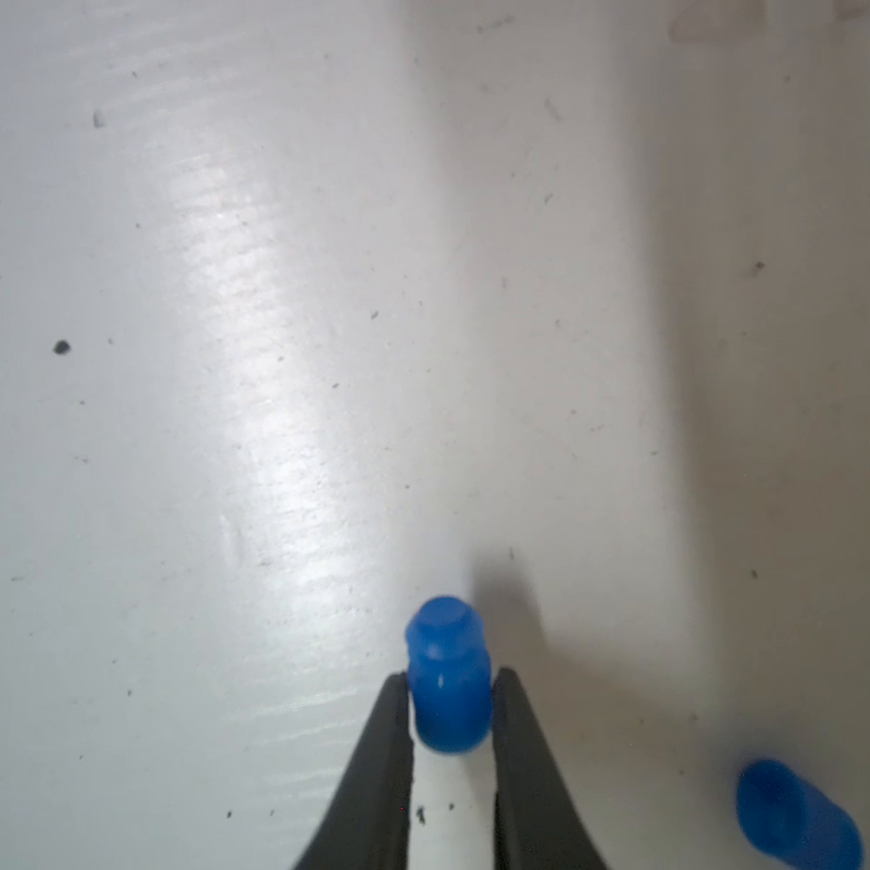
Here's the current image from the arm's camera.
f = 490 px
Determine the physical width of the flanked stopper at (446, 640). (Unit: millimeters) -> 15
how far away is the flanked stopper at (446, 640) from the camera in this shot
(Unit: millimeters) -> 87
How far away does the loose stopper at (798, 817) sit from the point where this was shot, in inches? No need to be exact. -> 4
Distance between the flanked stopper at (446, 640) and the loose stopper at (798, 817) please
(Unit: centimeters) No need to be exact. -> 8
